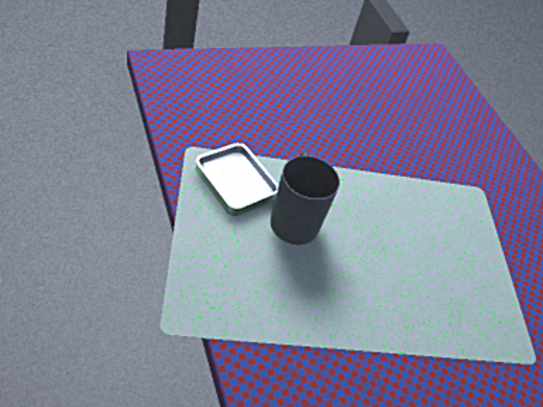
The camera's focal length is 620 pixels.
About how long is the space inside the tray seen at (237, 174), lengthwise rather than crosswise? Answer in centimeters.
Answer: 9 cm
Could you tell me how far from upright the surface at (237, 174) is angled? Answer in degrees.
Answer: 90°
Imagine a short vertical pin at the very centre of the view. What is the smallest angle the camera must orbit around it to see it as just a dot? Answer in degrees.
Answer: 42°
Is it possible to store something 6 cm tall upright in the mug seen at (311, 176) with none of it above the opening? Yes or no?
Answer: yes
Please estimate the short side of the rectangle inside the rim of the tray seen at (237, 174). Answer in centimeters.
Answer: 7 cm
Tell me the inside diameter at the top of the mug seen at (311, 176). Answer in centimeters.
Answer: 7 cm
